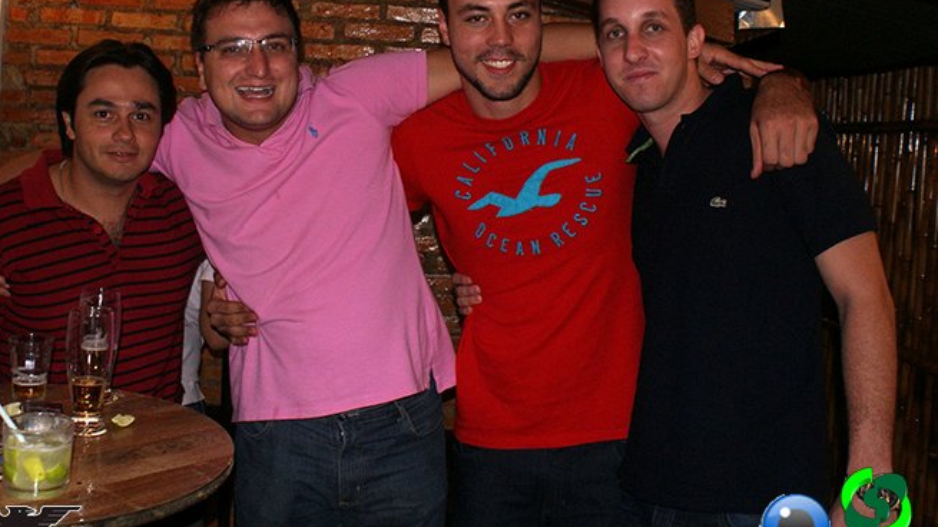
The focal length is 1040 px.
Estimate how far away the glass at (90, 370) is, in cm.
149.5
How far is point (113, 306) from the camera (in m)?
1.65
